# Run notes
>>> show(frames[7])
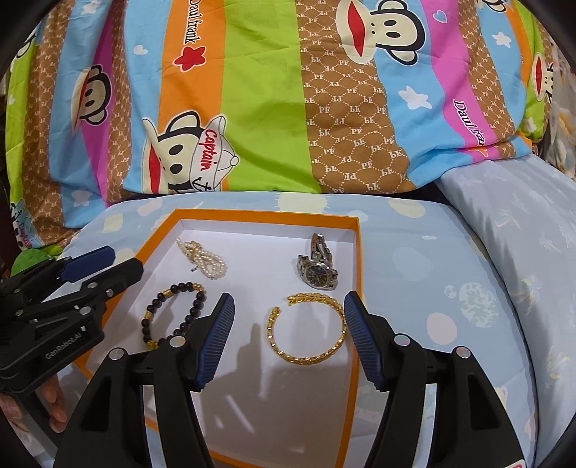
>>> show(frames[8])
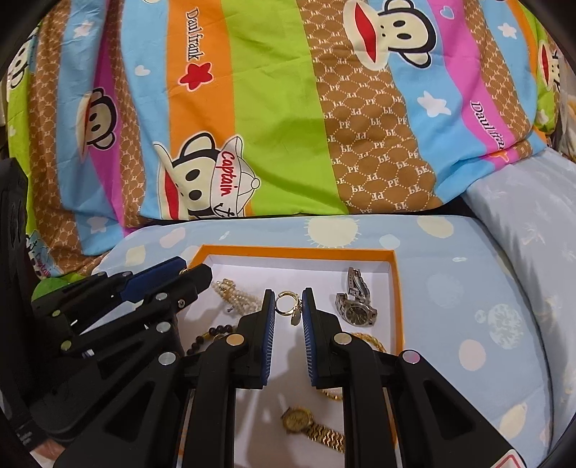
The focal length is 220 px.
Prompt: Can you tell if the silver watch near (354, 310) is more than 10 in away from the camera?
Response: no

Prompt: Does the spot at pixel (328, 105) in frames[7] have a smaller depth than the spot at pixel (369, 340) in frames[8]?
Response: no

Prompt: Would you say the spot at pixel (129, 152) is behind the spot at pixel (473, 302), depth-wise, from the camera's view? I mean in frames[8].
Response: yes

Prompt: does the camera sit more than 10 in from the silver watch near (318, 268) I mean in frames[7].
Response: no

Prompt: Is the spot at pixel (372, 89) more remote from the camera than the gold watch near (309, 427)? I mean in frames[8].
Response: yes

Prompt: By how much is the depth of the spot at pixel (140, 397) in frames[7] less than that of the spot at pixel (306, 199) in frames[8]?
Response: 11.2 in

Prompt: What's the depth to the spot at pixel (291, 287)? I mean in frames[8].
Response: 8.5 in

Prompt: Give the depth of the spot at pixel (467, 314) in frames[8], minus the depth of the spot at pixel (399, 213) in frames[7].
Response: -4.0 in

